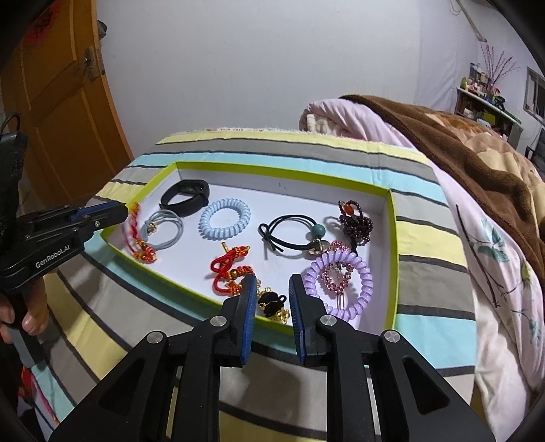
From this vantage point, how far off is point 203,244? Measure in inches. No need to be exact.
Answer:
8
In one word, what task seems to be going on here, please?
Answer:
Sorting
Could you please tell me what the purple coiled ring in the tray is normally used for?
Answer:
Tying up hair
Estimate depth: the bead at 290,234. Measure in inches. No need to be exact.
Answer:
8
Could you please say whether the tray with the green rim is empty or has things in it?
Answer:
The tray has several things in it.
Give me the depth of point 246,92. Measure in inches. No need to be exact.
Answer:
40
